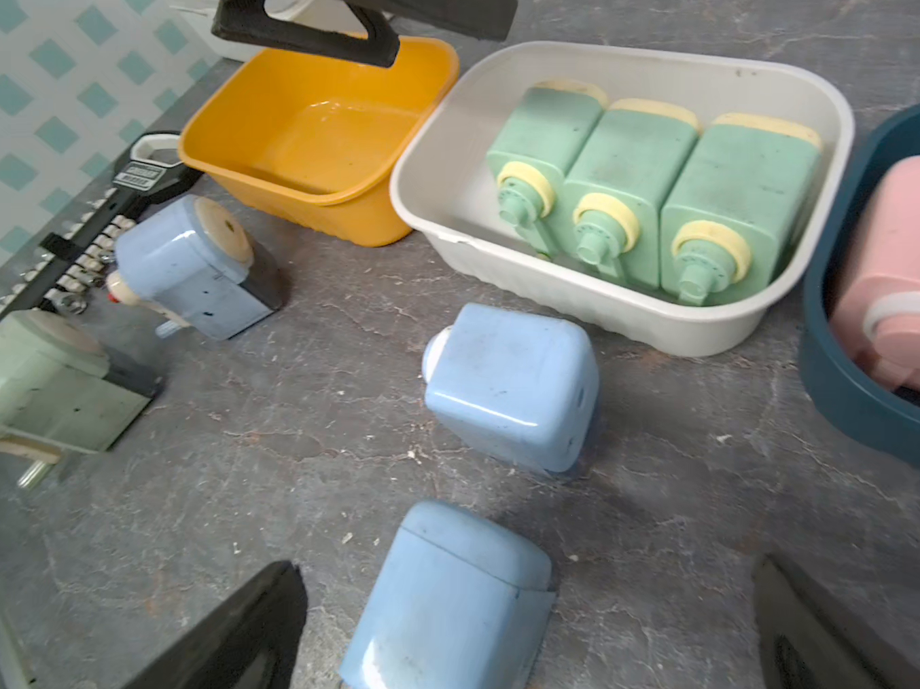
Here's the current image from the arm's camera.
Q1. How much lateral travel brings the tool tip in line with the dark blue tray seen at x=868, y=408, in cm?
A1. 13.4 to the right

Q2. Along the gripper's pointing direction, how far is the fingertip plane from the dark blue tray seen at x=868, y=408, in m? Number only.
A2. 0.086

